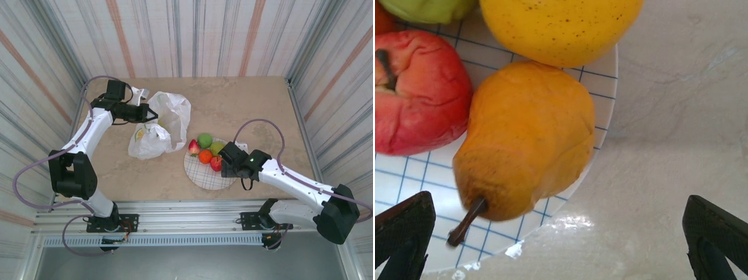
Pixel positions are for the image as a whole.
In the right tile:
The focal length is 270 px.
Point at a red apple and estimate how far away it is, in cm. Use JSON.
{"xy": [405, 92], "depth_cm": 11.2}
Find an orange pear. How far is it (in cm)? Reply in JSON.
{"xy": [525, 139], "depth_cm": 10.1}
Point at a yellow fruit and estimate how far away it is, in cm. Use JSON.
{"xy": [562, 3], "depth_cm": 9.8}
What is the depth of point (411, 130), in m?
0.112
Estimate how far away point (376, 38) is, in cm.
11.5
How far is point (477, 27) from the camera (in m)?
0.165
